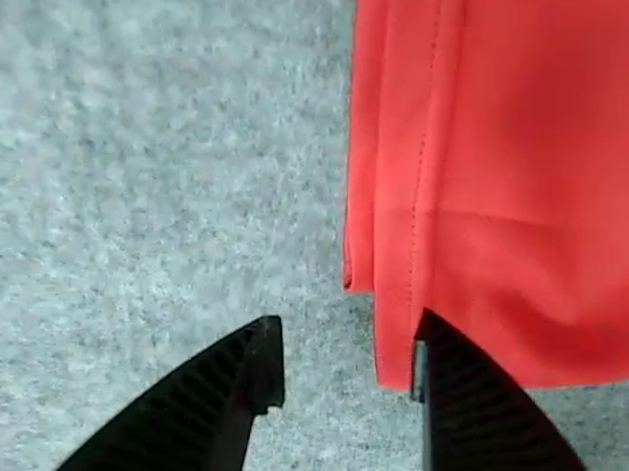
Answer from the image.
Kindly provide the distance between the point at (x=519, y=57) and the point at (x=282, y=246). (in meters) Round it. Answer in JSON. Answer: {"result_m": 0.08}
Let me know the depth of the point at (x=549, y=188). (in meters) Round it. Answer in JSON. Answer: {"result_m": 0.17}
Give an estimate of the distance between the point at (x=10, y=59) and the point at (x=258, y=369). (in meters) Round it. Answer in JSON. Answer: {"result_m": 0.10}
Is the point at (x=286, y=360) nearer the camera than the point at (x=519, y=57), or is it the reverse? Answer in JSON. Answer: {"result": "point at (x=519, y=57)"}
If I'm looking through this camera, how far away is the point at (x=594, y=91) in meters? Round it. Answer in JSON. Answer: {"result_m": 0.16}
